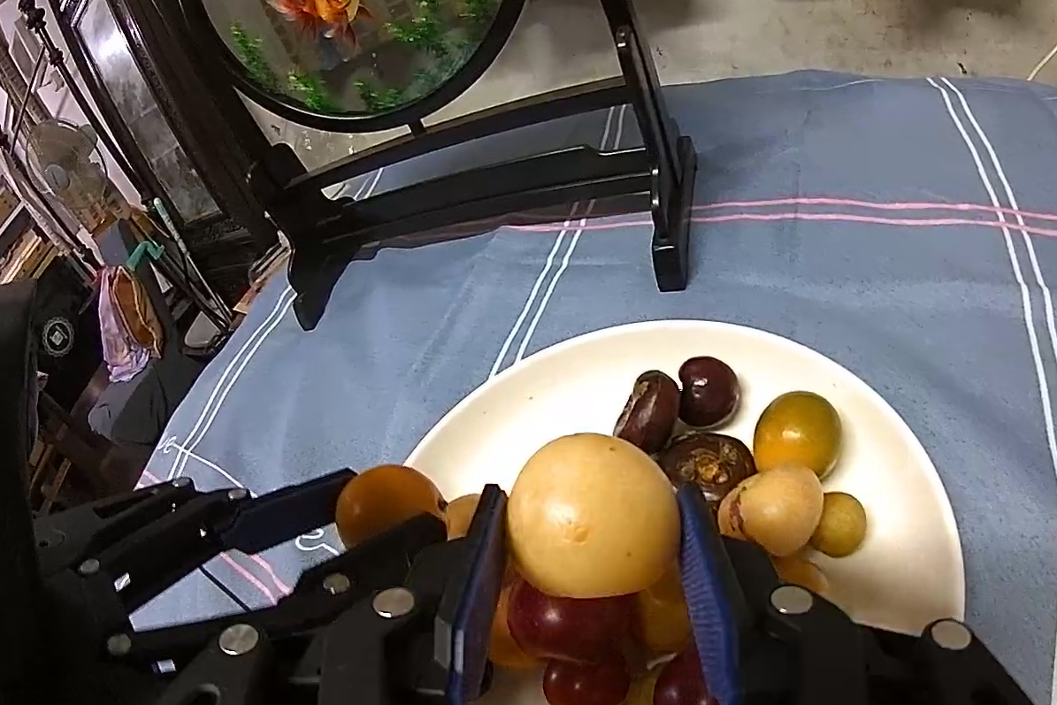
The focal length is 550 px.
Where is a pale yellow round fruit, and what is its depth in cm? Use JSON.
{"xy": [590, 516], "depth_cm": 10.3}
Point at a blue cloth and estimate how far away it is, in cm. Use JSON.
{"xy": [879, 188], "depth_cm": 30.3}
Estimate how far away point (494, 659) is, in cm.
19.0
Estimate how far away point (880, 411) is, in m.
0.200
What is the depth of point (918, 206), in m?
0.282
